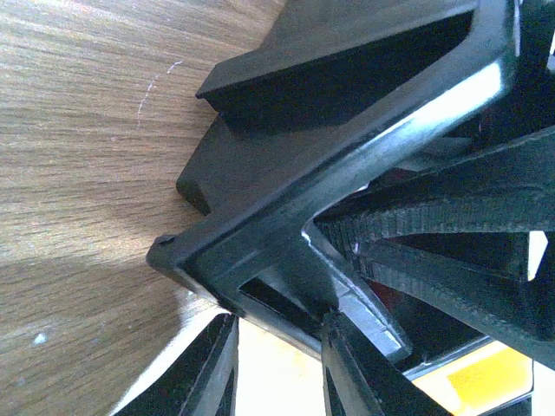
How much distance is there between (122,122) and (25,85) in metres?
0.02

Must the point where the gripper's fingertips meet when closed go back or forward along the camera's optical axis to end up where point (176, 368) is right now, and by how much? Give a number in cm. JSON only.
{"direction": "back", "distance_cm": 3.2}

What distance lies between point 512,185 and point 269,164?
4.6cm

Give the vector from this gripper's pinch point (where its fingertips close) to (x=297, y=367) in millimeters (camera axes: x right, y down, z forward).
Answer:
(8, 32, 50)

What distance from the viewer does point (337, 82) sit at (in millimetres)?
72

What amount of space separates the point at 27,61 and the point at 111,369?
71 mm

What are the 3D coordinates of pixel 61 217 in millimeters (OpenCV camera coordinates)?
(-47, 1, 73)

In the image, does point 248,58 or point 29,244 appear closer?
point 29,244

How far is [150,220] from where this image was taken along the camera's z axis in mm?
90

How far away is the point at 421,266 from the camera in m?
0.09

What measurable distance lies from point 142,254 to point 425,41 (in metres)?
0.08

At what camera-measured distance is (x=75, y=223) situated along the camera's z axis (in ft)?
0.25

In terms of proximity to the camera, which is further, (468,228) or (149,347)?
(149,347)

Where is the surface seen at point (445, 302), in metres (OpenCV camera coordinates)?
(0.044, 0.024, 0.088)

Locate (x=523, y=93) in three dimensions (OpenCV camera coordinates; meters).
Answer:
(0.048, -0.023, 0.066)

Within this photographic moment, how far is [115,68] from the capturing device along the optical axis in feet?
0.27

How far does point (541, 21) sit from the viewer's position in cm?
6.1

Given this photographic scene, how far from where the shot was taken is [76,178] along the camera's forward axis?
0.247ft

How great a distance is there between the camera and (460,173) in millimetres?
69

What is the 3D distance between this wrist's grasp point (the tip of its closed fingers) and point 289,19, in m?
0.11

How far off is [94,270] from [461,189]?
0.270ft

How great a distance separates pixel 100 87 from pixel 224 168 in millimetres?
35

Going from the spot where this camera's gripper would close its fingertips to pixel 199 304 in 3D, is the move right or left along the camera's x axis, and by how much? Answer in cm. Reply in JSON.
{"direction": "left", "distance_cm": 2.4}

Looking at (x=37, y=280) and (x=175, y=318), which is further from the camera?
(x=175, y=318)

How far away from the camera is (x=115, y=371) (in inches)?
3.26
